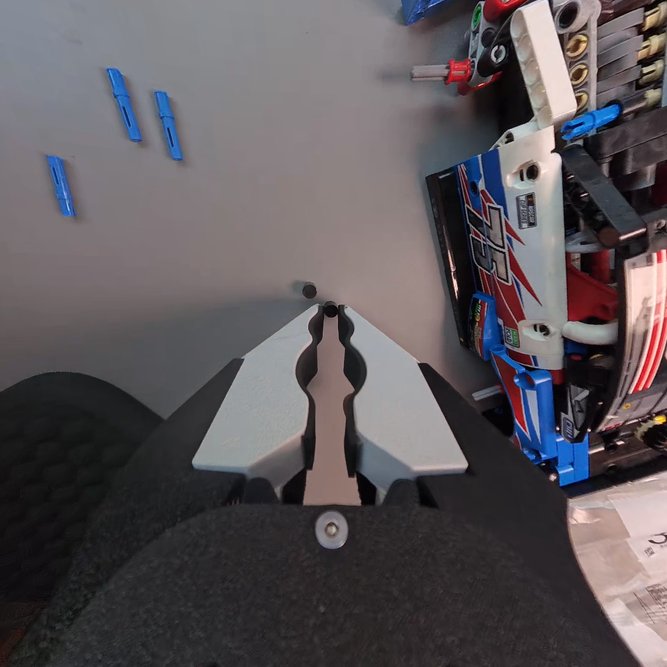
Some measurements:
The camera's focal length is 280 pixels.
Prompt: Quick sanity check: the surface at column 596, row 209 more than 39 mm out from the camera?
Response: yep

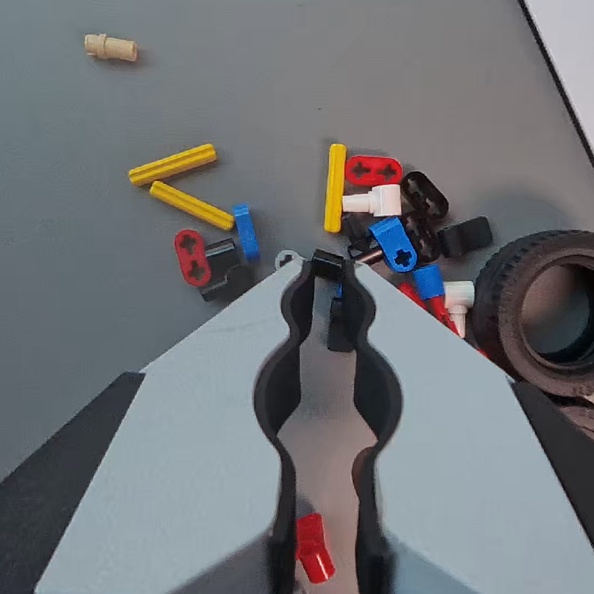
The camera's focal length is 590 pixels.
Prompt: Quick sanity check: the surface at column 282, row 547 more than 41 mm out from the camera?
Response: yep

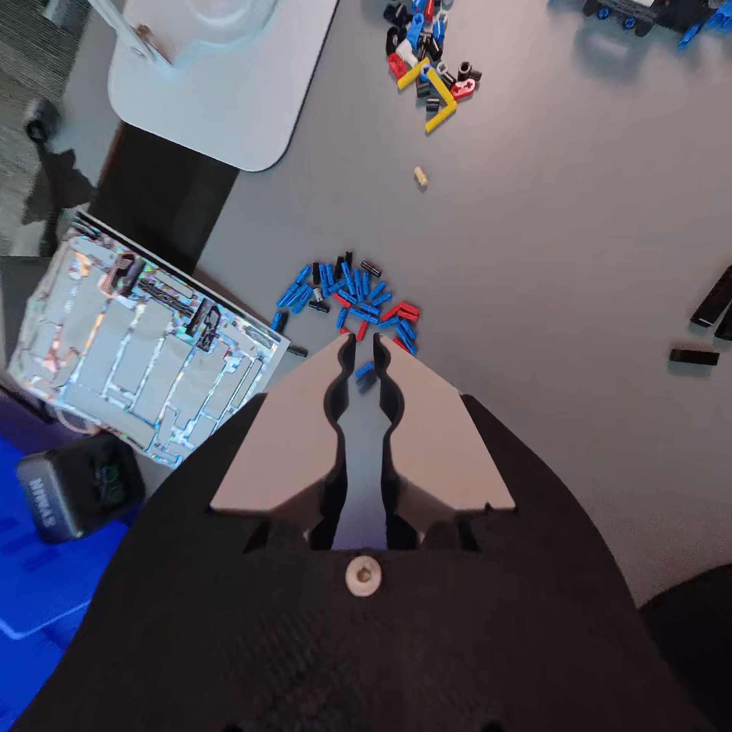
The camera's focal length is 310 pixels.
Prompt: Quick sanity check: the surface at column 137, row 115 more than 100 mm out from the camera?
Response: yep

